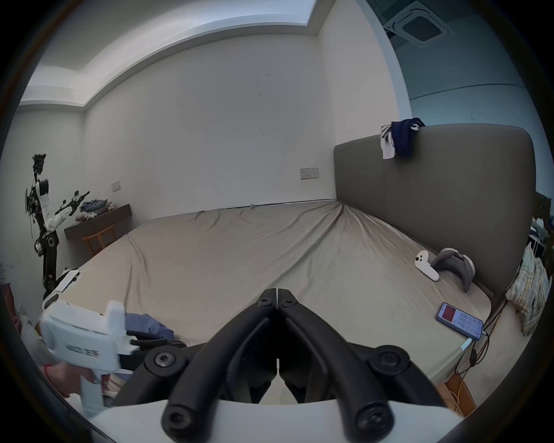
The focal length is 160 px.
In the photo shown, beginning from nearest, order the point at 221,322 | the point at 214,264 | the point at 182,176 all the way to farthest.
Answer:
the point at 221,322 → the point at 214,264 → the point at 182,176

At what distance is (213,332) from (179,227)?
0.923 m

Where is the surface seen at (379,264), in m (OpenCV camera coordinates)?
(0.374, 0.154, 0.510)

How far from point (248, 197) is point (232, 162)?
1.161 ft

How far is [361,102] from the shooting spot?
87.5cm

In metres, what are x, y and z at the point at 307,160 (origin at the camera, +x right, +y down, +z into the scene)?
(0.276, -0.557, 1.402)

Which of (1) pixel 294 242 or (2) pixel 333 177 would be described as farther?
(2) pixel 333 177

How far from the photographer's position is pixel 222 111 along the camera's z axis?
3.912ft

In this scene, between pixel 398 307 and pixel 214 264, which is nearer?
pixel 398 307

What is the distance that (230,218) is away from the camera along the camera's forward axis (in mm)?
1121

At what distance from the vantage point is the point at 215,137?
1273 mm

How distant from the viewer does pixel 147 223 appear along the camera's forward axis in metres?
1.163

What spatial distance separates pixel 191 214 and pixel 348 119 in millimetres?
1581

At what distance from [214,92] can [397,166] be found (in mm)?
1549

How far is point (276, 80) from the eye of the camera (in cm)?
112.0

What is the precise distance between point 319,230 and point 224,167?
1.032 meters

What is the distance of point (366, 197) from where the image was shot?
983 mm

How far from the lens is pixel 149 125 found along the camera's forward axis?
113.6 cm

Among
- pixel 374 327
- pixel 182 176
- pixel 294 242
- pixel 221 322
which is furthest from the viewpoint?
pixel 182 176

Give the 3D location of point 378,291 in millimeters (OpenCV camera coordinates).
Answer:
(298, 204, 391)

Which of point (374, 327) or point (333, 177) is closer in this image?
point (374, 327)

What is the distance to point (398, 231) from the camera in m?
0.703

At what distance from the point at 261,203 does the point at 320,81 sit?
1336 mm
